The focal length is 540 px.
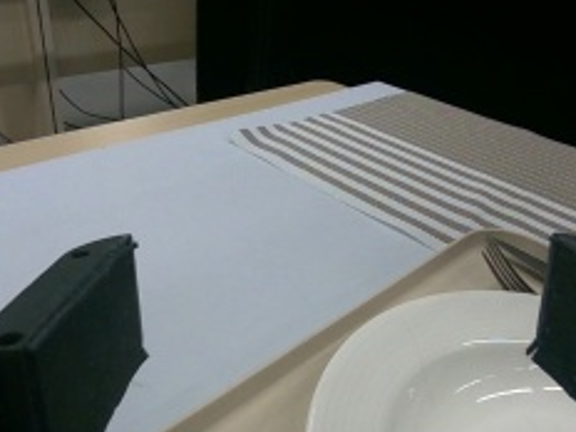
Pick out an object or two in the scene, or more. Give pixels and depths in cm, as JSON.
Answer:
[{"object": "plate", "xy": [405, 425], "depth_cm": 23.8}]

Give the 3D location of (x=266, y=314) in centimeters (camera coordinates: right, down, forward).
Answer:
(-1.2, 5.6, 30.7)

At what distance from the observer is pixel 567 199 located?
0.46 meters

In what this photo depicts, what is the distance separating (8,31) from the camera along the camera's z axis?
51.59 inches

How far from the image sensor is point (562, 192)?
47.9 cm

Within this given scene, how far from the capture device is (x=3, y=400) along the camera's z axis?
0.07 meters

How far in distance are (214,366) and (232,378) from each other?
12 mm

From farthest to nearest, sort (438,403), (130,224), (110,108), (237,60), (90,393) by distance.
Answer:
(110,108) > (237,60) > (130,224) > (438,403) > (90,393)

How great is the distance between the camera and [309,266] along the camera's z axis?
350 mm

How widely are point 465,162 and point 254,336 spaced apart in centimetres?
32.3

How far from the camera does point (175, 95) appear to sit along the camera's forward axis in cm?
174.5

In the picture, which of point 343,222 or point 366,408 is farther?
point 343,222

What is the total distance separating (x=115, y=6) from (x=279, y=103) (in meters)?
1.04

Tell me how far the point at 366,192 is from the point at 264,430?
0.25 metres

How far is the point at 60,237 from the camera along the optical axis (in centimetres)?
35.3

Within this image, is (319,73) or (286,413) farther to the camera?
(319,73)

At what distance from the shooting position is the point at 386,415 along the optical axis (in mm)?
227

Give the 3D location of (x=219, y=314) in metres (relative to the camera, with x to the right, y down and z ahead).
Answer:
(-0.038, 0.055, 0.303)
